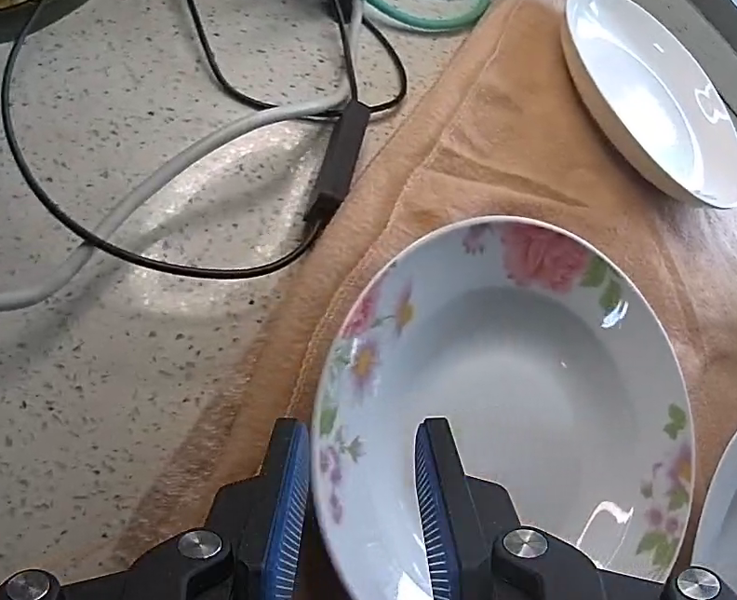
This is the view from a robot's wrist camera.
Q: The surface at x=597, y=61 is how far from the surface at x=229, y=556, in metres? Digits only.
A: 0.369
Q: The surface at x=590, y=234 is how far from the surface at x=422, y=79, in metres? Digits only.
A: 0.130
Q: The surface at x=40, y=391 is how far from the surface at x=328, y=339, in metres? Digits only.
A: 0.111
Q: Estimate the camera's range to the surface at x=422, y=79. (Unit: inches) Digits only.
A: 12.4
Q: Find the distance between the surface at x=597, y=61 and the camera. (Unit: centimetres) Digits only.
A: 33.7
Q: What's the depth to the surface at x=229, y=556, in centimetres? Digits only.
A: 7.7
